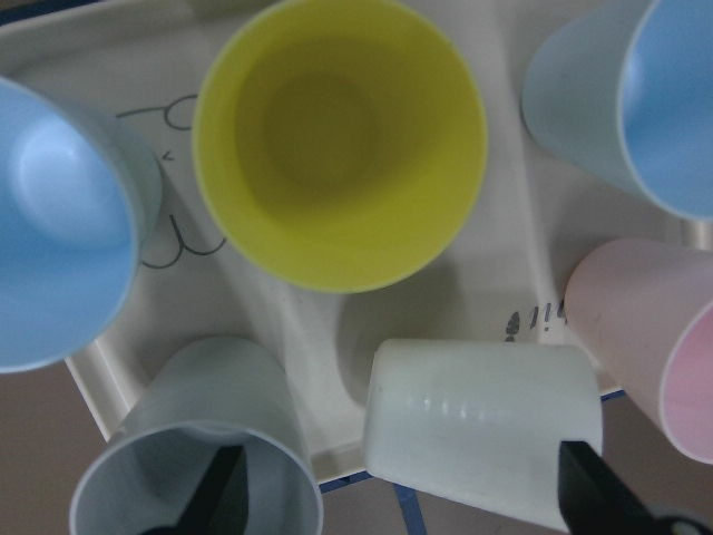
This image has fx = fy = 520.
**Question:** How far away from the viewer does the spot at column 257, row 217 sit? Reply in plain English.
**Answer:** 16.1 centimetres from the camera.

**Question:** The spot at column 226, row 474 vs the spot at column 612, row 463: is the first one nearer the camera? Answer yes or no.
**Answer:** Yes

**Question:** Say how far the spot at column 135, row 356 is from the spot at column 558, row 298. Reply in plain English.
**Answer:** That's roughly 19.8 centimetres.

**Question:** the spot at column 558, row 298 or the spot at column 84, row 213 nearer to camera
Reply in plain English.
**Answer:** The spot at column 84, row 213 is closest.

